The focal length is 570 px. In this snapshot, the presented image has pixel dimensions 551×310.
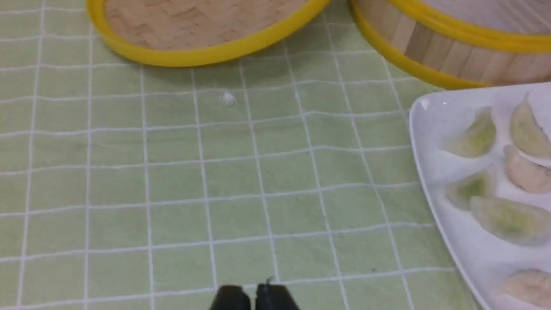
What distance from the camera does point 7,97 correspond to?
20.28 inches

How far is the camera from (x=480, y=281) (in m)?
0.434

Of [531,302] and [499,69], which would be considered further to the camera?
[499,69]

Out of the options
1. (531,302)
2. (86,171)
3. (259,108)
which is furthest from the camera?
(259,108)

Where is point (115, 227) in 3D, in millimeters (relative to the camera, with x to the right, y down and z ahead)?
(-127, 57, 447)

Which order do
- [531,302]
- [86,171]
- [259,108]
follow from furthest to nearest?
[259,108] > [86,171] > [531,302]

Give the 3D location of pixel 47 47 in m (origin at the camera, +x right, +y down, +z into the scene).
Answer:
(-0.222, -0.104, 0.555)

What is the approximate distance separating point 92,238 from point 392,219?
0.241 m

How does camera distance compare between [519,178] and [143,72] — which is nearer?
[519,178]

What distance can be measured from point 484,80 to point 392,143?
0.361ft

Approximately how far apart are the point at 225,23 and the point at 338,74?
11.8 centimetres

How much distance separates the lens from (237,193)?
1.558ft

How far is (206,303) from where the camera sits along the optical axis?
41.6cm

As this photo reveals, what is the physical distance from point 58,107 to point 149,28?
4.64 inches

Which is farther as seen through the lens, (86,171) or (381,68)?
(381,68)

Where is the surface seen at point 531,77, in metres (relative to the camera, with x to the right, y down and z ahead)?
(0.235, -0.071, 0.550)

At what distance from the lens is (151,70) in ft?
1.803

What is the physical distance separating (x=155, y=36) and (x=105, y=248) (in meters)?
0.218

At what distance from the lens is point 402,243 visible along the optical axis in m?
0.459

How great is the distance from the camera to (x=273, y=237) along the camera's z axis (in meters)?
0.453

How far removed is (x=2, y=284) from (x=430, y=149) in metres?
0.361

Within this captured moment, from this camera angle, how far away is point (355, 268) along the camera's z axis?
0.443 metres

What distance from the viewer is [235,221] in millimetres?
459
